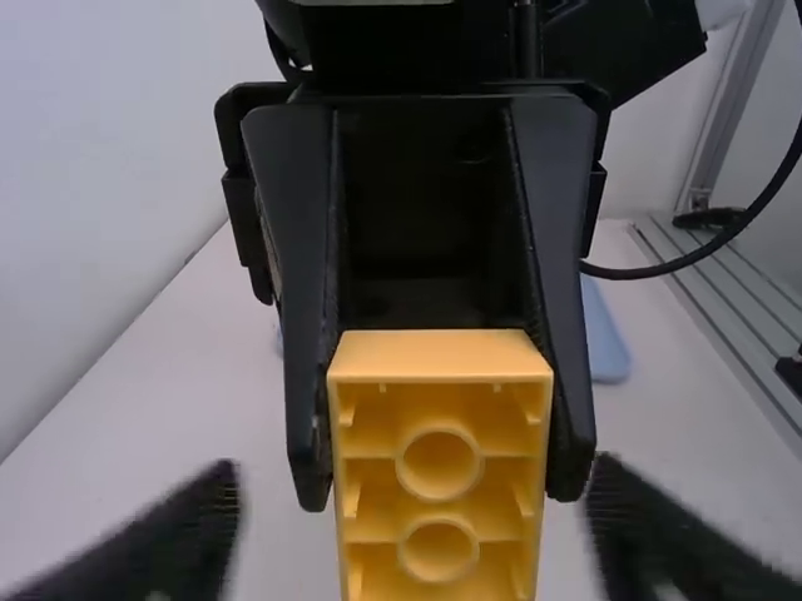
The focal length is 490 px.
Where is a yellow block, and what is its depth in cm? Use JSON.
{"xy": [441, 412], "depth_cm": 7.3}
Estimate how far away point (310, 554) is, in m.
0.339
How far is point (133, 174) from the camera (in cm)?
56.5
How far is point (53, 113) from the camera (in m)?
0.443
